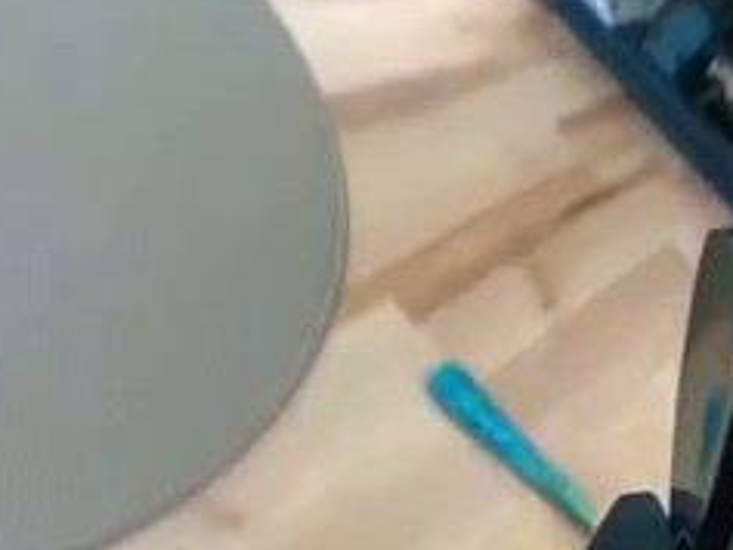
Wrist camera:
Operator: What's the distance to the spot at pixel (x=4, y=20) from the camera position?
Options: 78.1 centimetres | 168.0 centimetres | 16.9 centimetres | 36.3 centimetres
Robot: 36.3 centimetres
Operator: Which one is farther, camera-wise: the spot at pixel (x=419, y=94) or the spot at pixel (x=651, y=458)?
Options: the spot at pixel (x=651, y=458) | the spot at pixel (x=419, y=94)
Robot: the spot at pixel (x=419, y=94)
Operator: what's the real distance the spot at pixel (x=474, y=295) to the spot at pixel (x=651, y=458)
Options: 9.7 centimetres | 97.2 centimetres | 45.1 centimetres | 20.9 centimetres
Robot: 9.7 centimetres
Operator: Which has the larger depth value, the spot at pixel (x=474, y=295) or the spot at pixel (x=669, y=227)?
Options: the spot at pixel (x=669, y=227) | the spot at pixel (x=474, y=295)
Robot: the spot at pixel (x=669, y=227)
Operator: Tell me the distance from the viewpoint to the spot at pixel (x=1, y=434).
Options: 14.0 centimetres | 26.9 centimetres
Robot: 26.9 centimetres
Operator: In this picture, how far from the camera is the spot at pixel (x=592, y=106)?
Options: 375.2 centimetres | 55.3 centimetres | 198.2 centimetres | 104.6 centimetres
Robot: 55.3 centimetres
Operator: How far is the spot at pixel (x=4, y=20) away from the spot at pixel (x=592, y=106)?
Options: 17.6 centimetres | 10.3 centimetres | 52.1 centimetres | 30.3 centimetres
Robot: 30.3 centimetres
